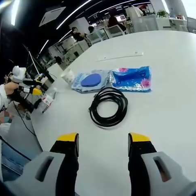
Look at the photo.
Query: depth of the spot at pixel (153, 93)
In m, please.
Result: roughly 0.197 meters
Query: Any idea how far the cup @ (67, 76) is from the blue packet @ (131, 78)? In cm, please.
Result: roughly 30.6 centimeters
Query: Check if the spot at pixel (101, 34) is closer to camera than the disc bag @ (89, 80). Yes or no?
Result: no
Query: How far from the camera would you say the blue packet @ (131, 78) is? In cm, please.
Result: roughly 25.3 centimeters
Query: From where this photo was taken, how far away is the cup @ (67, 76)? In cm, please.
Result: roughly 40.9 centimeters
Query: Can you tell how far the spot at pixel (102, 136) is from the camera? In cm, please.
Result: roughly 19.9 centimeters
